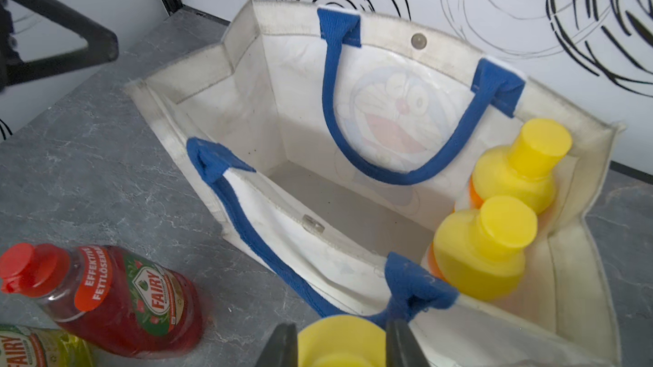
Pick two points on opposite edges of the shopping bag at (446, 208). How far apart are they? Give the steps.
Physical size ≈ 29.2 cm
Endpoints: (178, 60), (611, 299)
Size in the image = √((611 - 178)² + (299 - 60)²) = 495 px
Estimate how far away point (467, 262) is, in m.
0.180
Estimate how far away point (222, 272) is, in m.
0.385
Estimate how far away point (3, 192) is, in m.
0.453
